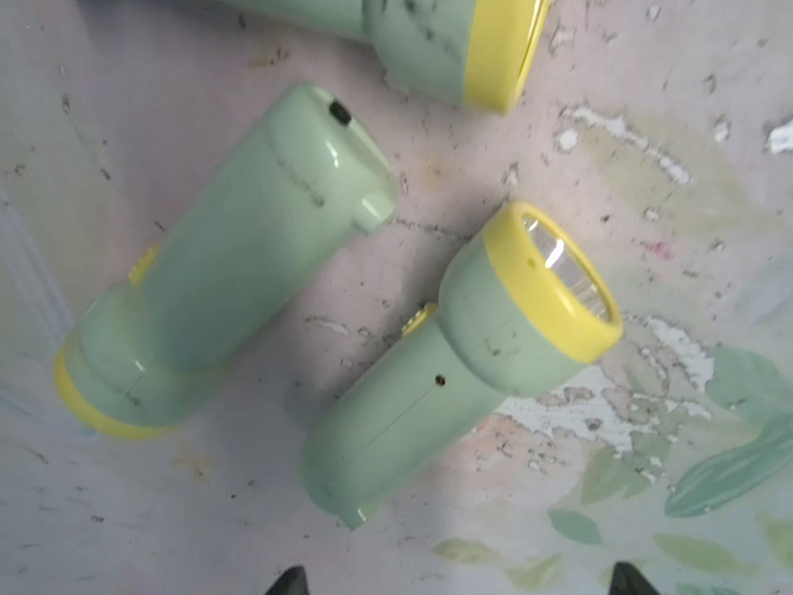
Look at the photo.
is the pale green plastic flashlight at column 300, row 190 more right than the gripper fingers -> no
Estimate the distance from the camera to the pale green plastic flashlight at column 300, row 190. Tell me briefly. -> Its depth is about 112 millimeters.
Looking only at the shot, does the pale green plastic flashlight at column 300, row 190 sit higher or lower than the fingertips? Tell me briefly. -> The pale green plastic flashlight at column 300, row 190 is higher in the shot.
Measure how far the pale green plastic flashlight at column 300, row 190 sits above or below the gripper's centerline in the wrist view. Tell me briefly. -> That's 63 millimeters up, gripper frame.
